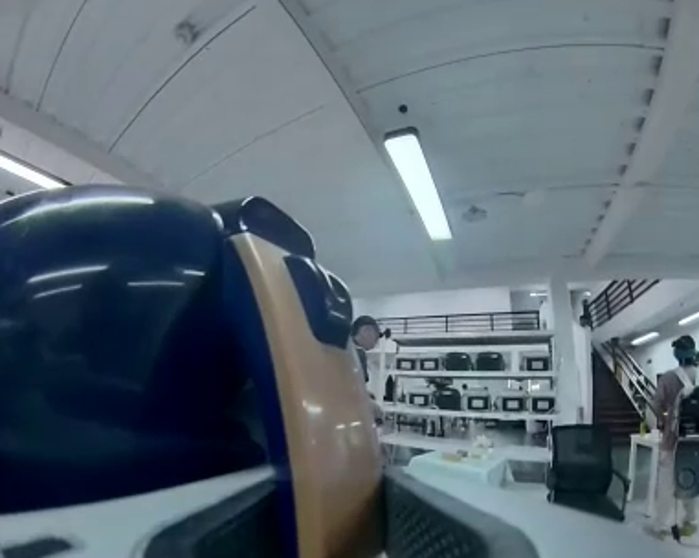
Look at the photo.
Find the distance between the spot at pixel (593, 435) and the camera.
1.45 m
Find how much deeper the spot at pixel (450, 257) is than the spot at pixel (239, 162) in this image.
1.19 m
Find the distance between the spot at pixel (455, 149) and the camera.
1.90 m
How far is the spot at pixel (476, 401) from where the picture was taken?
2.55 m
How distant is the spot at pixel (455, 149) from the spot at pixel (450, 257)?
1.65 m
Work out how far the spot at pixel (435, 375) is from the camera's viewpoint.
2.79 m
